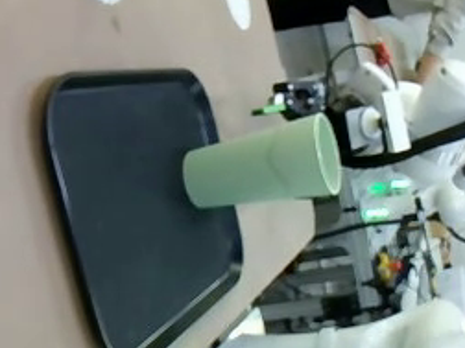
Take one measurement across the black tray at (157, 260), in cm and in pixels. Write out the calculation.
Physical span ≈ 26.2 cm
Opposite edges: (114, 71), (176, 337)
Span in pixels = sqrt((176 - 114)^2 + (337 - 71)^2) = 273 px
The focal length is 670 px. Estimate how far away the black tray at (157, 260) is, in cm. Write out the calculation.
Depth = focal length * physical span / span in pixels = 670 * 26.2 / 273 = 64.3 cm
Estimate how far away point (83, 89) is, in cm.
57.2
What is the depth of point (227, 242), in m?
0.820
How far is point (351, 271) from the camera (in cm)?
265.3
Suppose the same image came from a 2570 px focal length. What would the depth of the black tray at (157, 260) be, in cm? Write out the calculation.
Depth = focal length * physical span / span in pixels = 2570 * 26.2 / 273 = 246.6 cm
